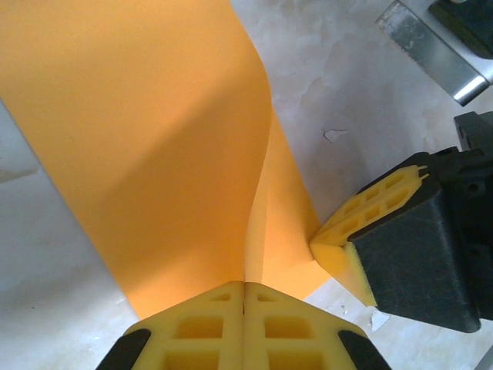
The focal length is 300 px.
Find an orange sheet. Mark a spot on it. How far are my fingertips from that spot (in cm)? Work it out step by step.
Where the fingertips would meet: pixel (244, 298), depth ≈ 9.4 cm
Orange sheet: pixel (137, 99), depth ≈ 12.1 cm
Forward = object depth - fingertip depth = 12.1 - 9.4 = 2.7 cm
Right of the fingertips ≈ -4.2 cm
Down from the fingertips ≈ -6.9 cm
Total distance = √(forward² + right² + down²) = √(2.7² + (-4.2)² + (-6.9)²) = 8.5 cm
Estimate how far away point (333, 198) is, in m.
0.164
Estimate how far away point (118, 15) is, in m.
0.117
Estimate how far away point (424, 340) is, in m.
0.201
